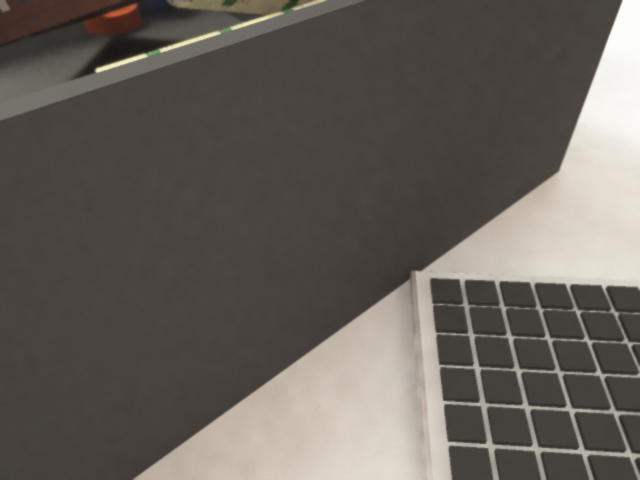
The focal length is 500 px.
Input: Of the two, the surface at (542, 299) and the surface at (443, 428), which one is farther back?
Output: the surface at (542, 299)
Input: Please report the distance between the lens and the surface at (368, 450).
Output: 0.228 meters
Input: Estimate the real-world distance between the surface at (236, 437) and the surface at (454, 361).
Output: 0.109 meters
